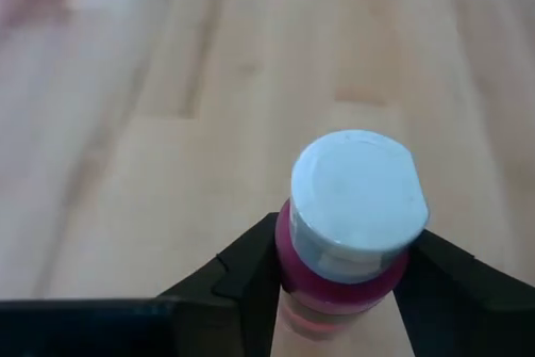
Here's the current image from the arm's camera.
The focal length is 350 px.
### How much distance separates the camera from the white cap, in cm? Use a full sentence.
Along the camera's viewing axis, the white cap is 6.0 centimetres out.

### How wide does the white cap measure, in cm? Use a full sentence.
The real-world width of the white cap is close to 2.5 centimetres.

